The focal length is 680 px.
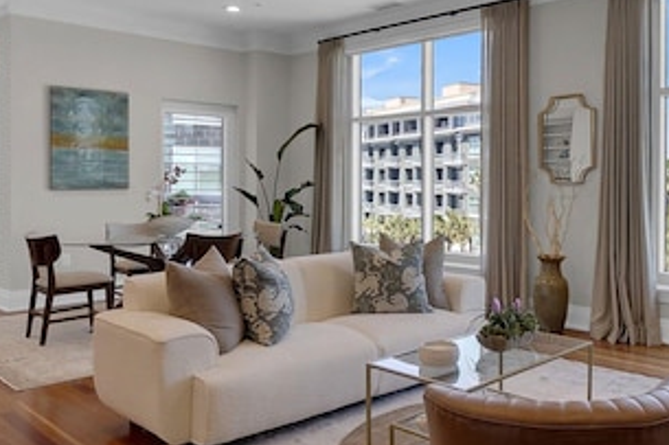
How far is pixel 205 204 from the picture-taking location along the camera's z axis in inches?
339

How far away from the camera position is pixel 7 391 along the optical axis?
4477mm

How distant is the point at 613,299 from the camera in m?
5.35

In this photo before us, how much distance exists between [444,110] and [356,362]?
3.91 meters

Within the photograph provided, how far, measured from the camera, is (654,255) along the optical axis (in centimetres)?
524

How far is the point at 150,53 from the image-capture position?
791 centimetres

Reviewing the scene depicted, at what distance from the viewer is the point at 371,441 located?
129 inches

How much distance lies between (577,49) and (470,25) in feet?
4.17

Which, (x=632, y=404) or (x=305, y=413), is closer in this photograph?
(x=632, y=404)

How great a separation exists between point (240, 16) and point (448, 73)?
97.6 inches

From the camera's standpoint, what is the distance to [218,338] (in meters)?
3.64

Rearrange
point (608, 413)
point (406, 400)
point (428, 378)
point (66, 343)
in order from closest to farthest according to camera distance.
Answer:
1. point (608, 413)
2. point (428, 378)
3. point (406, 400)
4. point (66, 343)

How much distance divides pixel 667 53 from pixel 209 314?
418 centimetres

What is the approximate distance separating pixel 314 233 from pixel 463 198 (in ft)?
6.89

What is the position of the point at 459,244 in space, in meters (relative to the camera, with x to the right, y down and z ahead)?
(1.32, 0.22, 6.96)

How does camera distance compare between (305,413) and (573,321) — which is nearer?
(305,413)

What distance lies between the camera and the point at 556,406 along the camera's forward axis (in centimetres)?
152

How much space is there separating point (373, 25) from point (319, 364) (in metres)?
4.91

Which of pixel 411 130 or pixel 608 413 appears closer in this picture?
pixel 608 413

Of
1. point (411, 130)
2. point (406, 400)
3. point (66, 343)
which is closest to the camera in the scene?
point (406, 400)

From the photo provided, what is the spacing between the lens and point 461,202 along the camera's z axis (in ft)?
22.7

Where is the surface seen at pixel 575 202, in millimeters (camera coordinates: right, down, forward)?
(2117, -174, 5745)

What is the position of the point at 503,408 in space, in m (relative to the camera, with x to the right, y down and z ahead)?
(0.39, 0.42, 1.52)
